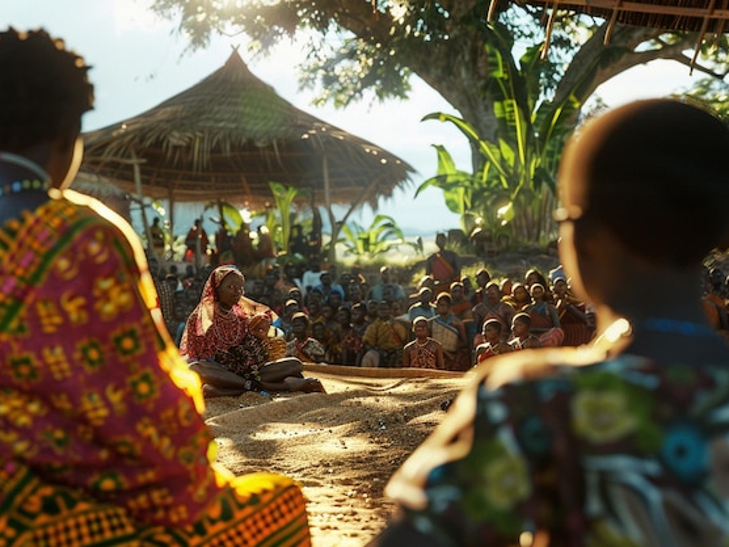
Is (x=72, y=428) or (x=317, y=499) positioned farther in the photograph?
(x=317, y=499)

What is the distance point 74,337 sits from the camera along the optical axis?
1.77m

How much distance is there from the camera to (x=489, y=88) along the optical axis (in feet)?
49.0

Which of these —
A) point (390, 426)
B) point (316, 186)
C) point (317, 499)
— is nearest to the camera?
point (317, 499)

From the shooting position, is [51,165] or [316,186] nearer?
[51,165]

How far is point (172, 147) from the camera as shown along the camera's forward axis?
18100 mm

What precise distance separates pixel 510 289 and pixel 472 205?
6032mm

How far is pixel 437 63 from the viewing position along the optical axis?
68.2ft

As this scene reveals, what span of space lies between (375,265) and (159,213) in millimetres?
4856

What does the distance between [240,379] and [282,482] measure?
18.3 feet

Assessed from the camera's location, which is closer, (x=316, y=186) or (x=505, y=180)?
(x=505, y=180)

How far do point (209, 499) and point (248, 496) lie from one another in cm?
15

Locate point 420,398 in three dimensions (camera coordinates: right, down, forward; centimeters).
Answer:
(41, 92, 695)

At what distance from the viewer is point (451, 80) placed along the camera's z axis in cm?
2113

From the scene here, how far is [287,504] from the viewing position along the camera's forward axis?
7.18 feet

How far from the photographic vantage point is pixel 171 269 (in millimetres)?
17601

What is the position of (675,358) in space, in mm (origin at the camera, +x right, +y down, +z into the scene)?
(428, 117, 1299)

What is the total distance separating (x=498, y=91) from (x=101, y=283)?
44.4 feet

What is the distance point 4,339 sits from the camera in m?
1.76

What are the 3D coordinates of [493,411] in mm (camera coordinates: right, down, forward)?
(173, 185, 1266)

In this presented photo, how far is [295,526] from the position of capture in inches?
86.6

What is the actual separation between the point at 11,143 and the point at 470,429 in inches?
47.2

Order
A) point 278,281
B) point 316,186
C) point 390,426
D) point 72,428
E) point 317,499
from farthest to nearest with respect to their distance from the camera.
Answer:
point 316,186
point 278,281
point 390,426
point 317,499
point 72,428
